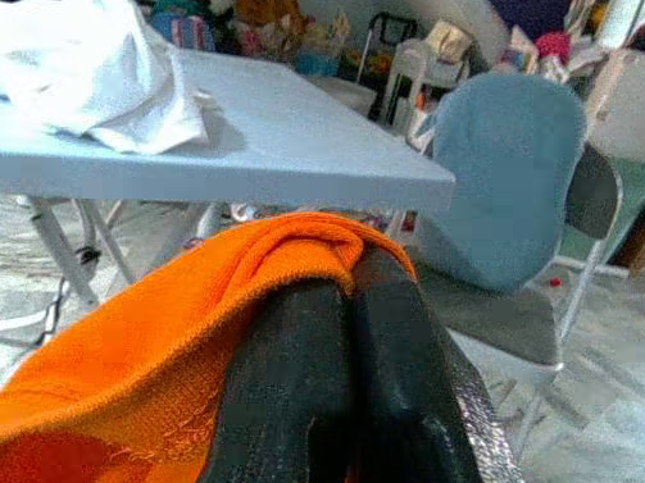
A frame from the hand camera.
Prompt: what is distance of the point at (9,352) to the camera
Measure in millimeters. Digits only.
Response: 1165

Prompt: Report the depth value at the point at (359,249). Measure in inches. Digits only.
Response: 3.3

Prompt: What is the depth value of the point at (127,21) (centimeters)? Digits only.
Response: 48.6

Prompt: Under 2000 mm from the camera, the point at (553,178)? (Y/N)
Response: Y

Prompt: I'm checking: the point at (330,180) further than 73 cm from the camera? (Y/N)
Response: N

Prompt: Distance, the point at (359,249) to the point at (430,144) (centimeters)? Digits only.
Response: 110.0

